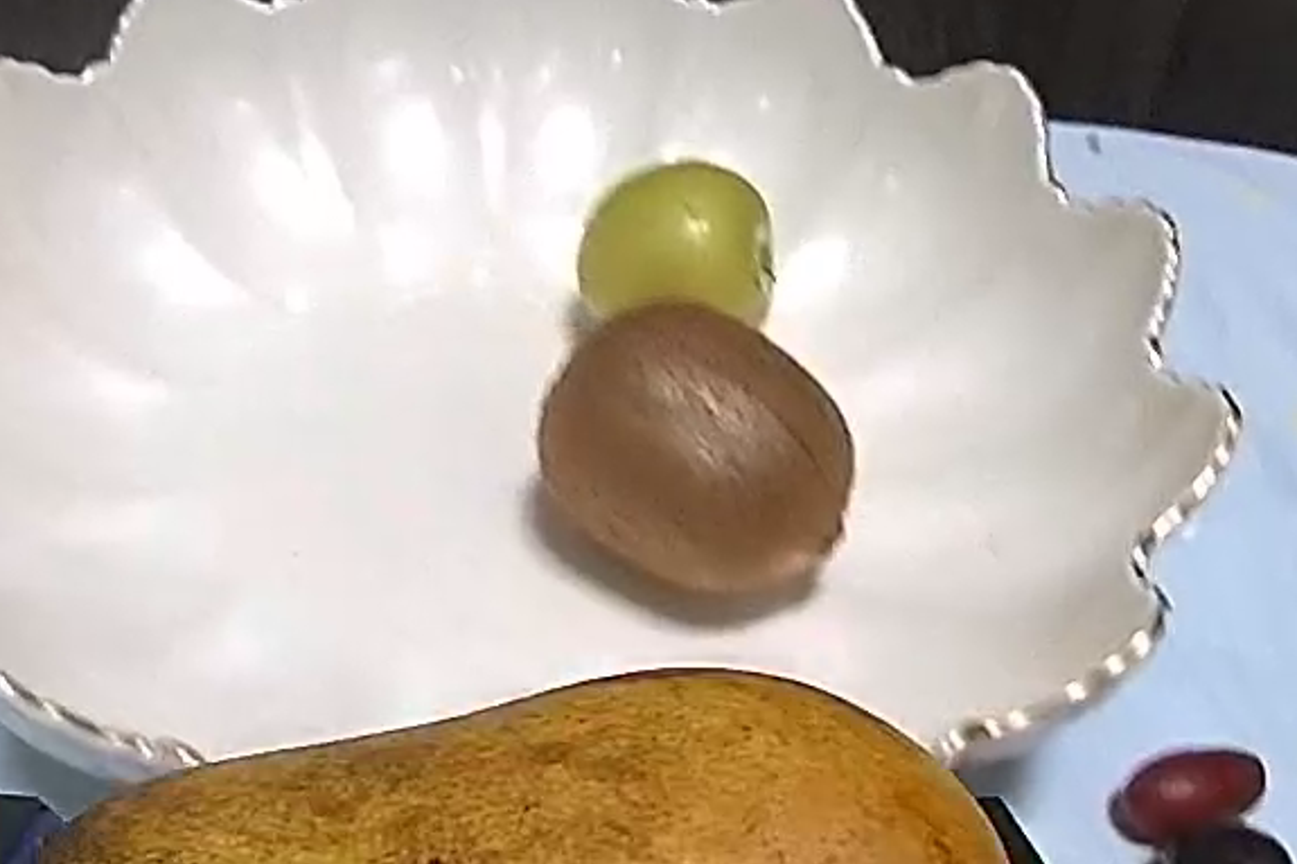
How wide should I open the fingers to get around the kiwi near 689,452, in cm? 6.2 centimetres
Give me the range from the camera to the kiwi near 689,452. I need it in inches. 10.0 inches
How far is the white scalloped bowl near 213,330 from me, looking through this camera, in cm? 33.7 centimetres
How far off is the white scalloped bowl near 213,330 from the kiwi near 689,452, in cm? 13.7 centimetres
